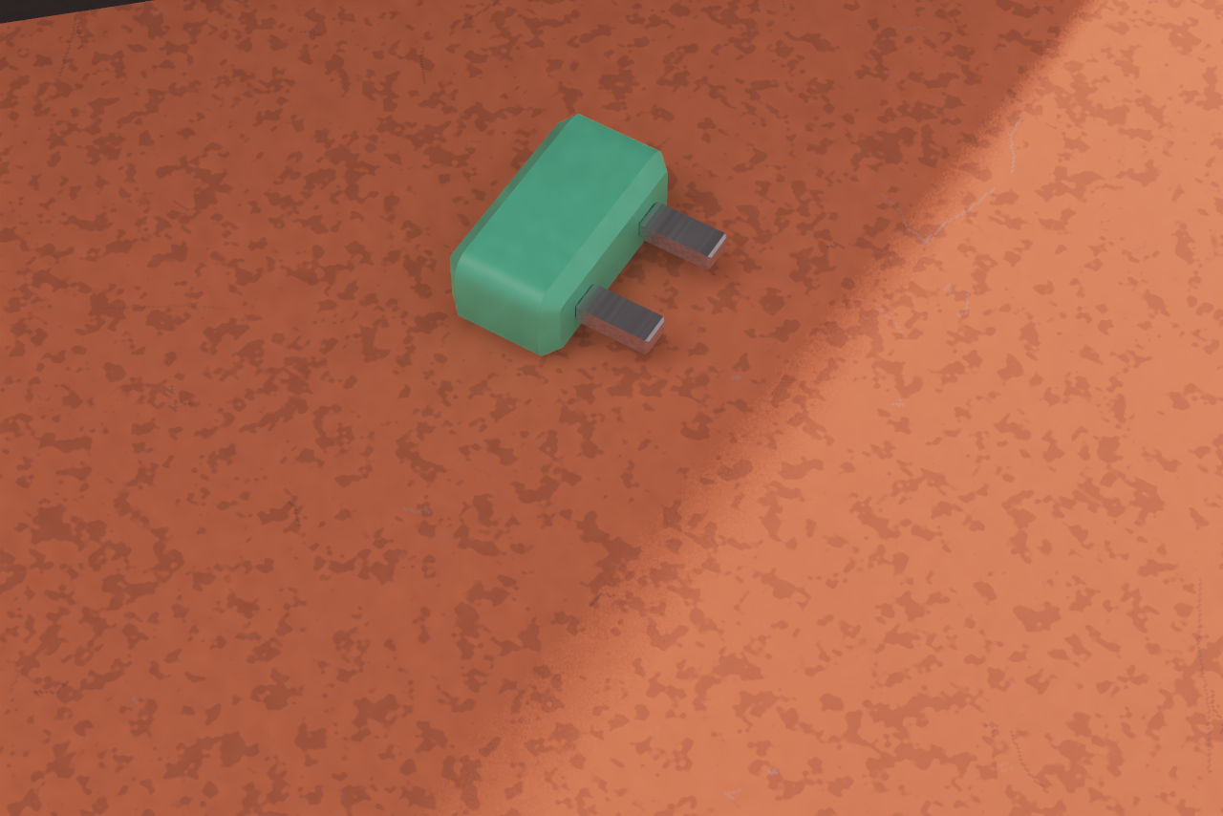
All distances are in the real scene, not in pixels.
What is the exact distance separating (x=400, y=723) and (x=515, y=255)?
0.287 feet

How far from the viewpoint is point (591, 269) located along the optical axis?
48.9 cm

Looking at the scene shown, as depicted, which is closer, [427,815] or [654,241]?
[427,815]

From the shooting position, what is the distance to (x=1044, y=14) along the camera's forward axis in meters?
0.54

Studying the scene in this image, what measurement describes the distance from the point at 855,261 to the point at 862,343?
1.9 cm

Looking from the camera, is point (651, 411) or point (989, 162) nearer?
point (651, 411)

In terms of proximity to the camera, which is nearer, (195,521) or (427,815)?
(427,815)

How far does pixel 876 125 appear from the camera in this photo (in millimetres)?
528

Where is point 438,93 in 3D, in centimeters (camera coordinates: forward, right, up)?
(53.2, -3.3, 6.1)

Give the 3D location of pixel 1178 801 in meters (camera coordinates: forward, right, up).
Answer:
(0.445, 0.091, -0.063)

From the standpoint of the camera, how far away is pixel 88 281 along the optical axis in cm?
50.6

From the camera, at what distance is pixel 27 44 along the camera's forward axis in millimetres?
539

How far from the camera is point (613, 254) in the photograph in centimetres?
49.6

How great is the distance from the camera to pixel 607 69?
0.54 meters

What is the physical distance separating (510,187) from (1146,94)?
0.420ft

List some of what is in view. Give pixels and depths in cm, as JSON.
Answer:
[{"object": "charger", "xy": [573, 242], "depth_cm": 48.8}]

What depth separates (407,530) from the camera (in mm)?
475

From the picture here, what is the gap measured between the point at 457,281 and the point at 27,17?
0.381ft
